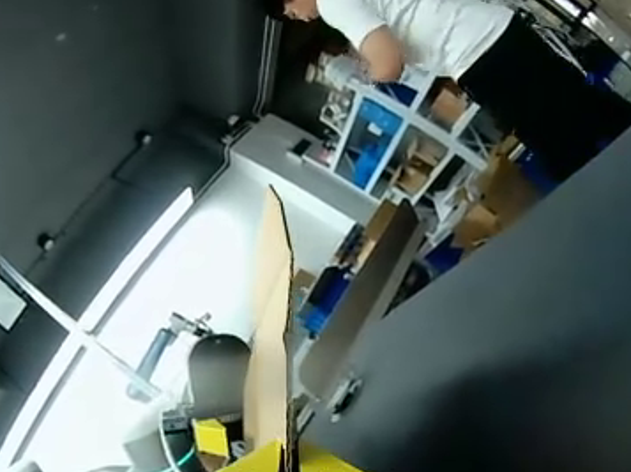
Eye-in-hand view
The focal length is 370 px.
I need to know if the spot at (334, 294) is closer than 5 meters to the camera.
yep

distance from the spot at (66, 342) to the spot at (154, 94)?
2.56 meters

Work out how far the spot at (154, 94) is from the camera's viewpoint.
3.42 meters

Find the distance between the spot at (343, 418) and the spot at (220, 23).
3.32 meters

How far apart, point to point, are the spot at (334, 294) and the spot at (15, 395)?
3.20 meters

